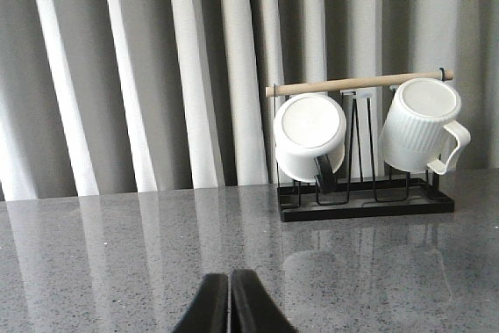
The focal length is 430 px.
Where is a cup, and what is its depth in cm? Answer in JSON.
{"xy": [422, 123], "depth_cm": 51.5}
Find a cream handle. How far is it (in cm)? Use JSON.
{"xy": [462, 136], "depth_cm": 50.5}
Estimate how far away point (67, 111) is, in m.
0.76
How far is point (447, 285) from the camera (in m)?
0.39
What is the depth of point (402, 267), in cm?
43.3
